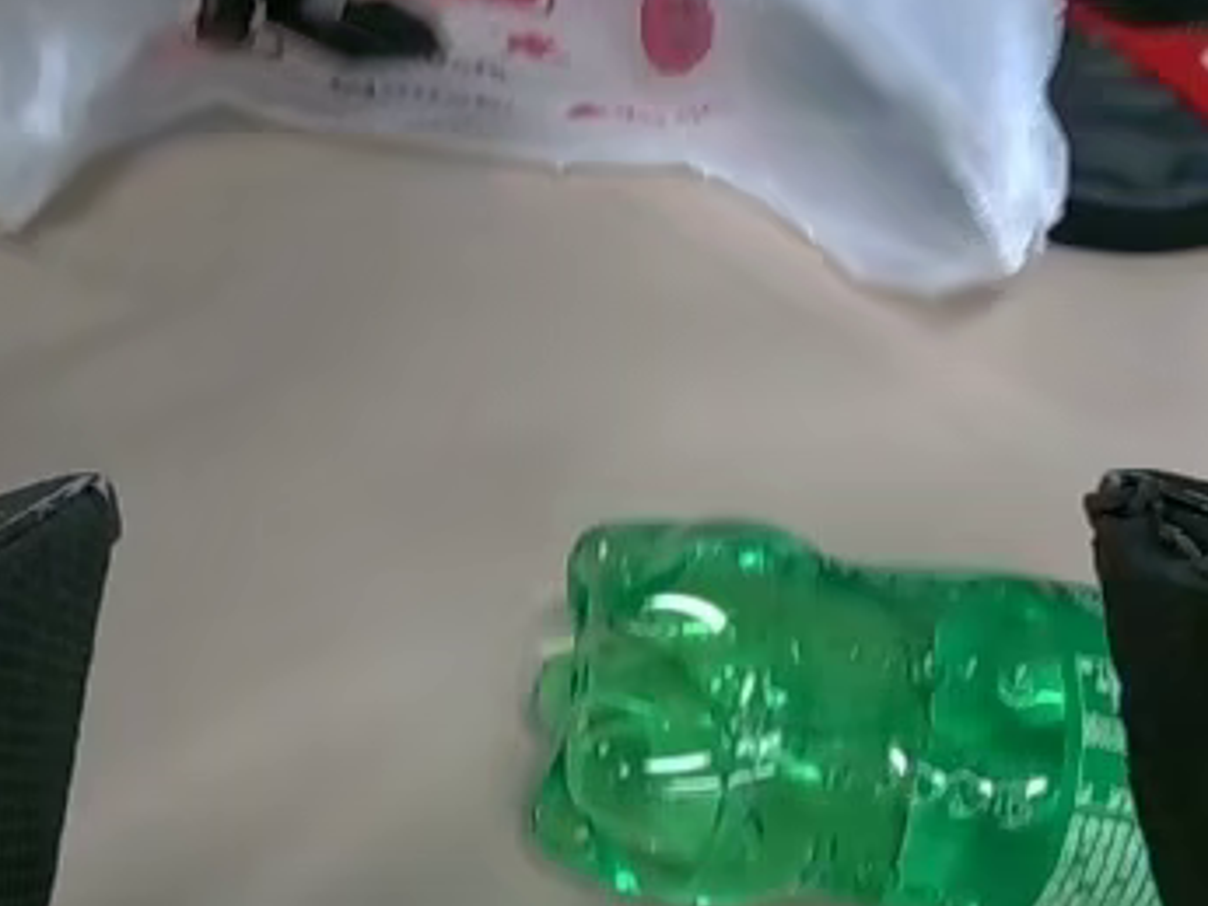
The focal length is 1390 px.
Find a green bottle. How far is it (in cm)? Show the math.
Position in the image: (779, 718)
Edge pixels: (849, 899), (888, 576)
Apparent span = √((888 − 849)² + (899 − 576)²) = 325 px
Actual span ≈ 5.0 cm
Distance = focal length × actual span ÷ apparent span = 1390 × 5.0 ÷ 325 = 21.4 cm
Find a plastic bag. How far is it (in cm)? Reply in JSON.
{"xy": [779, 1], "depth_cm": 37.4}
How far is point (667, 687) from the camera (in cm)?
20.3
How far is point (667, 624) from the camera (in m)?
0.208
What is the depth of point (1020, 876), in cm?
20.3
